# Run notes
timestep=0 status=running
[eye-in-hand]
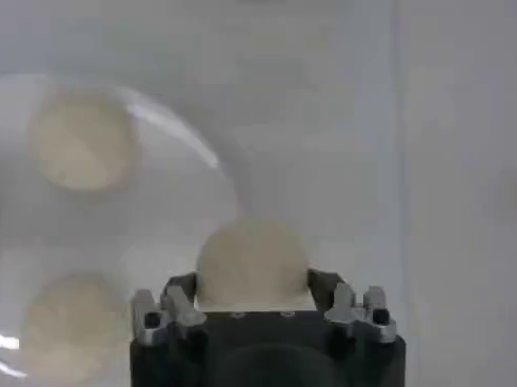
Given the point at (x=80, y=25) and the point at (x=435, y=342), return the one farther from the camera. The point at (x=435, y=342)
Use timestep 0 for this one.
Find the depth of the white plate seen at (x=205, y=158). 357 mm
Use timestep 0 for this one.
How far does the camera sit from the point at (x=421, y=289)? 424 mm
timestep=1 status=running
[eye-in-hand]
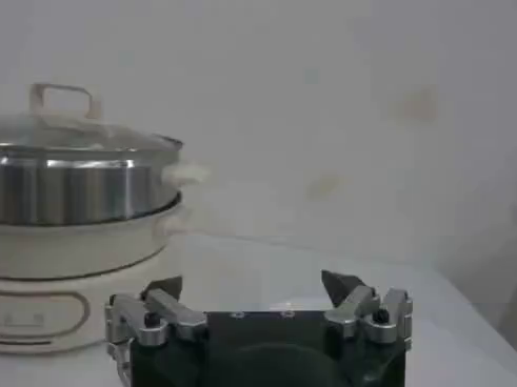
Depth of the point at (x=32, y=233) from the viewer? 299 mm
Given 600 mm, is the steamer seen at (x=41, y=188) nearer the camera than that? Yes
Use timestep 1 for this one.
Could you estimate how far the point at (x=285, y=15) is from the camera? 650 mm
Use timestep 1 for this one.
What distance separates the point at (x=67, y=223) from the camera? 312 mm
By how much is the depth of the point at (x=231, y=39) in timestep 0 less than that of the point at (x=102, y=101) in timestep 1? 339 mm
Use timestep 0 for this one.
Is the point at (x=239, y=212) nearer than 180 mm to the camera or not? No
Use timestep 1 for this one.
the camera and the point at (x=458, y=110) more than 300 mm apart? Yes
